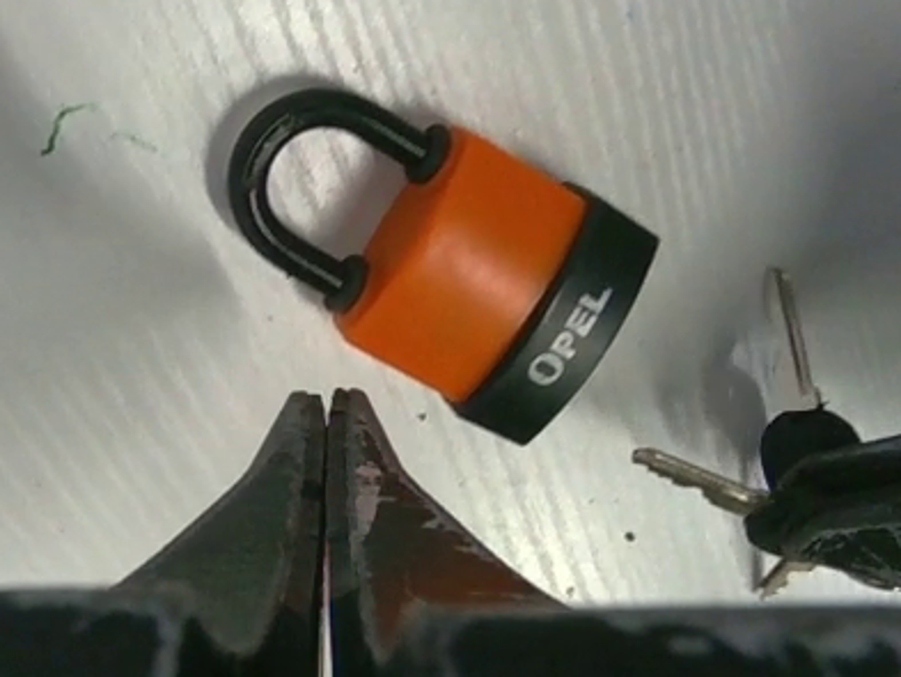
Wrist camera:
Question: If the thin key @ <686, 476> were nudged slightly to the right from the camera's view, would the thin key @ <686, 476> and the orange padlock end up closer together or further apart?
Answer: Further apart.

Question: Which way could the thin key @ <686, 476> slide in the image and risk hitting the orange padlock, left or right?
Answer: Left.

